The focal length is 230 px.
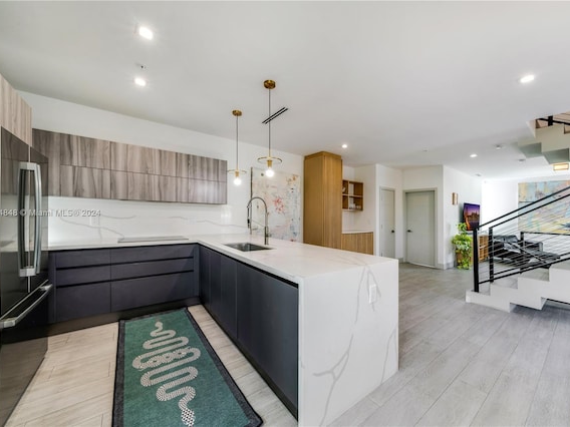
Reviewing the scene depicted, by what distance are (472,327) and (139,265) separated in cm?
390

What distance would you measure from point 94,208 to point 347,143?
3.93 metres

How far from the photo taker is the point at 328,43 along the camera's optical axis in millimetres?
1769

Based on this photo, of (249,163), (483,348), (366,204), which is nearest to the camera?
(483,348)

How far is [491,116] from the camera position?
2.91 m

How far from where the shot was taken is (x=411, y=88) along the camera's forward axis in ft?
7.69

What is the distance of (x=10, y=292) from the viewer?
1.49 meters

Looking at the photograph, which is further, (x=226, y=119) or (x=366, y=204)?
(x=366, y=204)

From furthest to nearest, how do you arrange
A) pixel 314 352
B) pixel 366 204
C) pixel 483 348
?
pixel 366 204 > pixel 483 348 > pixel 314 352

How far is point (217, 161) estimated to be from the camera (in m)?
3.72

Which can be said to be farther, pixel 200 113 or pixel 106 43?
pixel 200 113

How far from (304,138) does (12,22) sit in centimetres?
318

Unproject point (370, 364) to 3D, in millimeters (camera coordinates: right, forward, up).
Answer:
(610, 1595, -1065)

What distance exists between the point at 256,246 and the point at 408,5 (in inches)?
96.7

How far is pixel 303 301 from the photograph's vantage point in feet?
4.14

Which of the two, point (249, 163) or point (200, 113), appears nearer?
point (200, 113)

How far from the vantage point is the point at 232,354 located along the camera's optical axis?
2.06 metres

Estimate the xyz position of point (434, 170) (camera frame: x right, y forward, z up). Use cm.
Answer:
(382, 572, 108)

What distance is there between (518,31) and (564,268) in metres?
3.19

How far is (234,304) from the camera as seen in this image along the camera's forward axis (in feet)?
6.93

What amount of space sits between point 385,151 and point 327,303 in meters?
4.12

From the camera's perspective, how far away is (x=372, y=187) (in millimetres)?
5657

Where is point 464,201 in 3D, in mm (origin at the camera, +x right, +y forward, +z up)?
(5106, 6336, 317)
